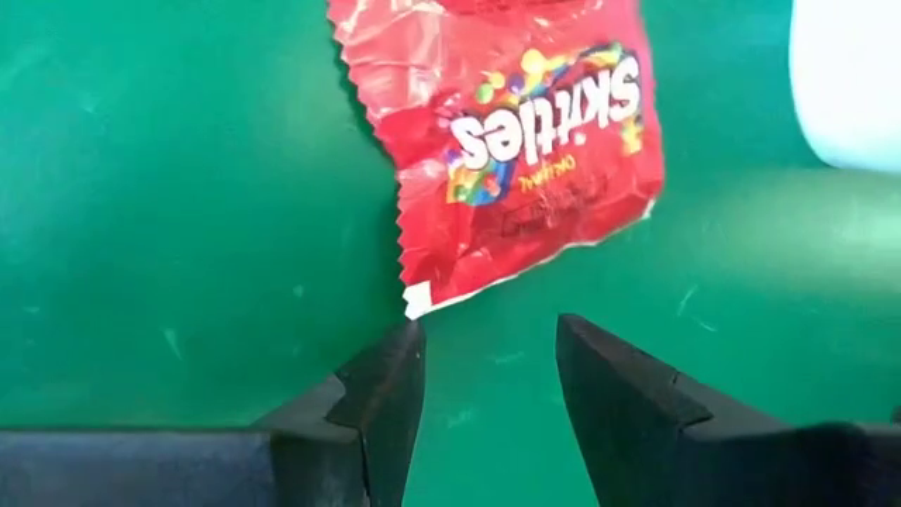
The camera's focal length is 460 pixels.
[request] How far ahead, along the approach direction, is the red candy packet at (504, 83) from the gripper fingers? Report lengths in metres.
[reply] 0.014
[request] To point directly at the red candy packet, which way does the arm need to shift in the wrist camera view, upward or downward?
[reply] up
